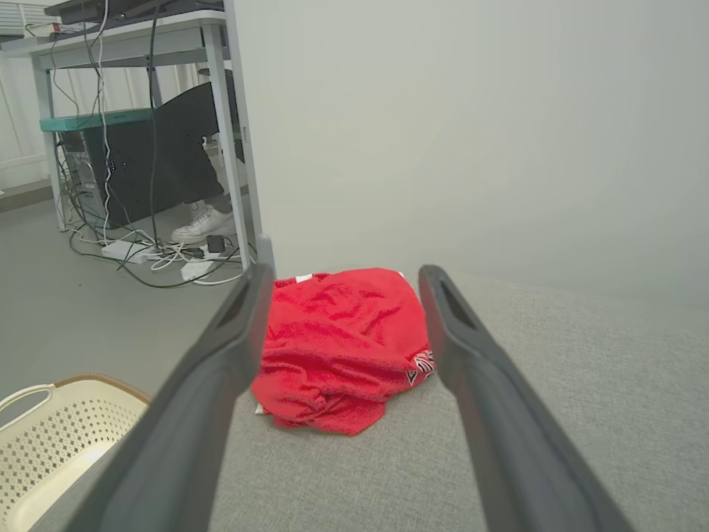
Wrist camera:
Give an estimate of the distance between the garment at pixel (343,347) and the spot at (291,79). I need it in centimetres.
approx 67.3 centimetres

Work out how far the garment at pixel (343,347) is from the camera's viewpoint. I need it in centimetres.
It's about 30.1 centimetres away.

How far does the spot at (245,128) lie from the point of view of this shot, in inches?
About 34.6 inches from the camera.

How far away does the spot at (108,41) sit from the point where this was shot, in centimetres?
Around 110.7 centimetres.

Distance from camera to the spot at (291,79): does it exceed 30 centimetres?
Yes

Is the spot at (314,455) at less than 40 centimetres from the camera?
Yes

